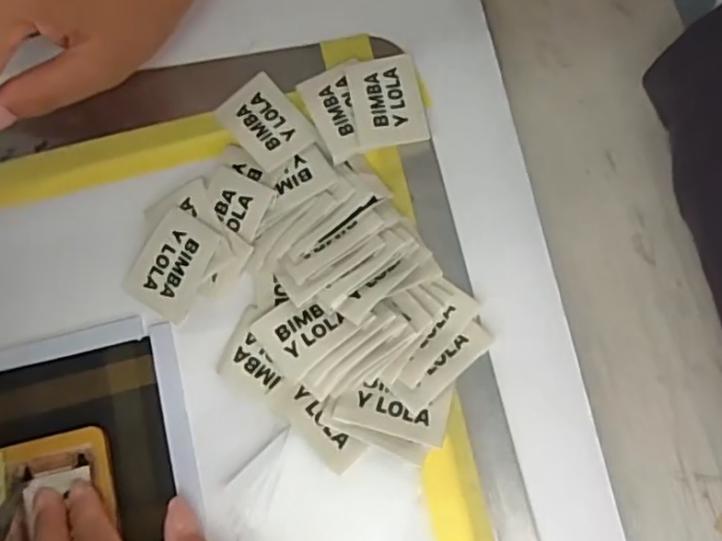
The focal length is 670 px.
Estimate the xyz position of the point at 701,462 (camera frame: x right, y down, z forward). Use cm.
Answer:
(15.4, 8.7, 30.3)

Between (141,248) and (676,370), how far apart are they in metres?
0.260

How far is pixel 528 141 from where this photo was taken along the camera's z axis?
1.105ft

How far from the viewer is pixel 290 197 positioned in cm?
31.4

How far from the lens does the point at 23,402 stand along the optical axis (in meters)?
0.316

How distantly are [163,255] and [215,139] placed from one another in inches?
2.52

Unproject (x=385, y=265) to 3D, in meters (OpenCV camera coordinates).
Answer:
(0.011, -0.002, 0.300)

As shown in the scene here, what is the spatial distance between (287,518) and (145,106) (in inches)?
8.40

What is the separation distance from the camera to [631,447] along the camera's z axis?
0.307m

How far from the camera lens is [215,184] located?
320 mm

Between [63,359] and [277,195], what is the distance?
0.129 m

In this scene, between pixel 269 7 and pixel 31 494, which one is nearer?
pixel 31 494

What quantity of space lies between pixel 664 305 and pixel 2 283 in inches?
12.64

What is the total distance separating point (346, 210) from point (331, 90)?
6.5cm

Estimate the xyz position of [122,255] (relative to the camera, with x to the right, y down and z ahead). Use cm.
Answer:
(-11.7, -0.7, 32.6)

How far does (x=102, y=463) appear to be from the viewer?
30.4 cm

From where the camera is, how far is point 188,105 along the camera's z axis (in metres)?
0.342

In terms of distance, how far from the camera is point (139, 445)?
0.308m

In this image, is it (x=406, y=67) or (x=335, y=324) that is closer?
(x=335, y=324)

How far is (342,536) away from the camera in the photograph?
0.284 metres
